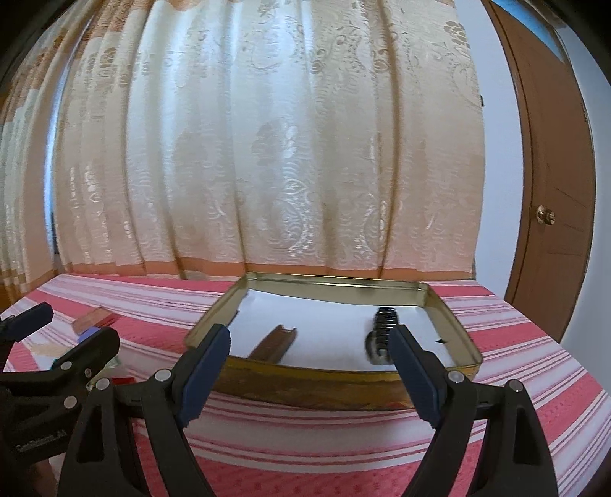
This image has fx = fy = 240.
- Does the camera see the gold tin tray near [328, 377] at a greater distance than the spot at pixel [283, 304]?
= no
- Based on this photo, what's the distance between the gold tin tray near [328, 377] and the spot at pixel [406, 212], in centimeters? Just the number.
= 34.2
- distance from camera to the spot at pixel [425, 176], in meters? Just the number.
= 0.381
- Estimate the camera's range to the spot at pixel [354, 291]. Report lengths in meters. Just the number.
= 0.359
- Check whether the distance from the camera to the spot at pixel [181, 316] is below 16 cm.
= no
